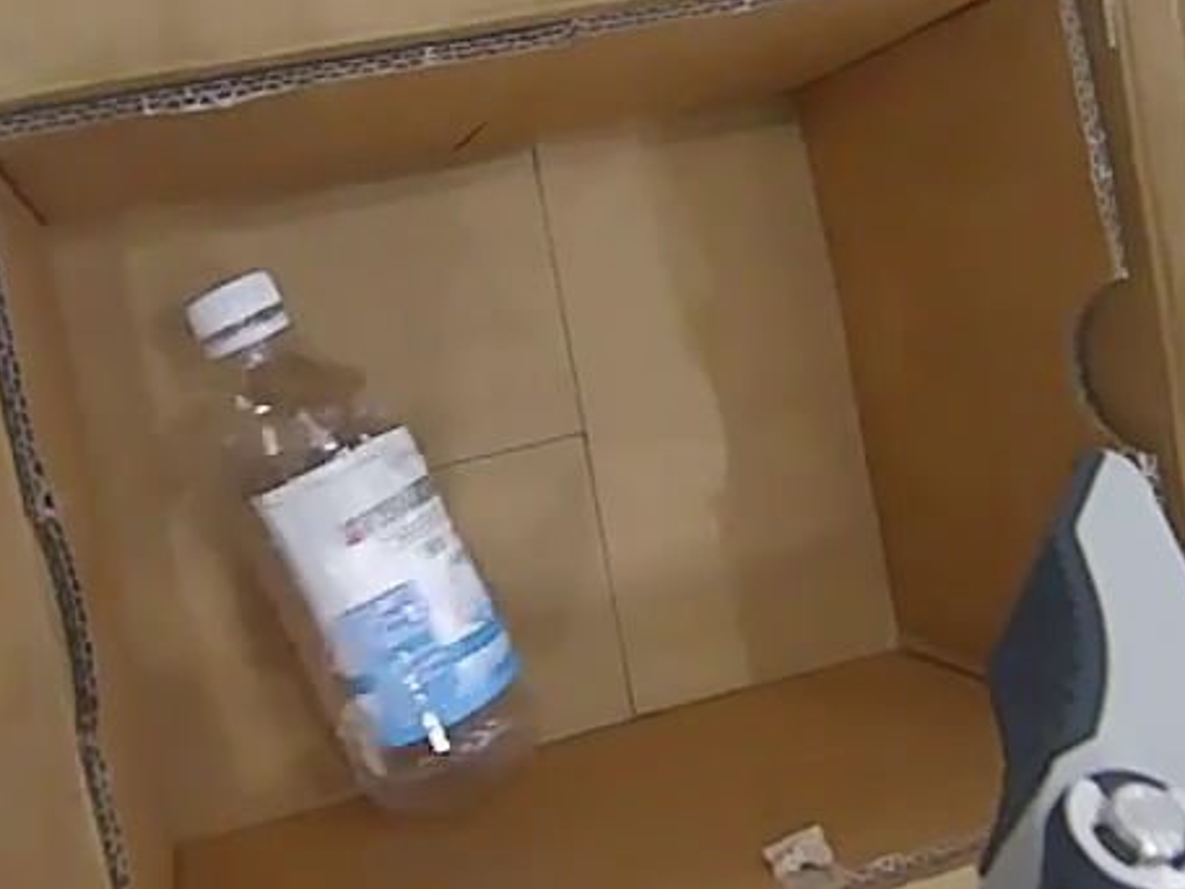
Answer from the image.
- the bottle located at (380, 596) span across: 6 cm
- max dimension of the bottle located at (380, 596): 18 cm
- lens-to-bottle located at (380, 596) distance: 39 cm
